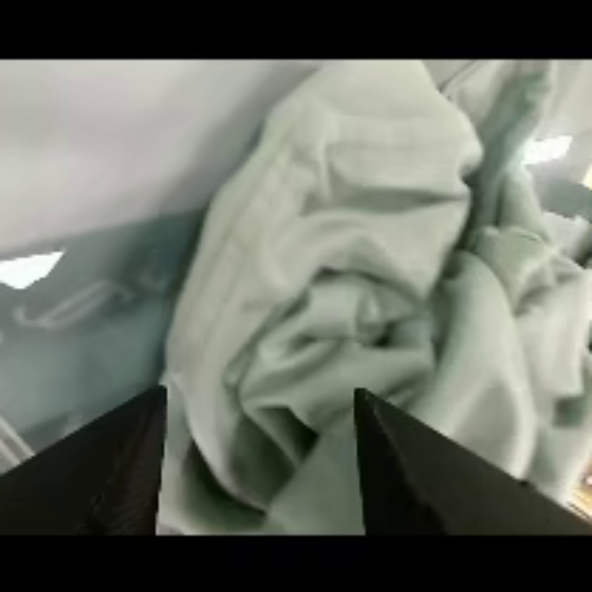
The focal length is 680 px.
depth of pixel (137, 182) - 6.4 inches
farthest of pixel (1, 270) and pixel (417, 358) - pixel (417, 358)
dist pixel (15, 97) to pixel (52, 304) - 2.0 inches
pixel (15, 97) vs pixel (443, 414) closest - pixel (15, 97)
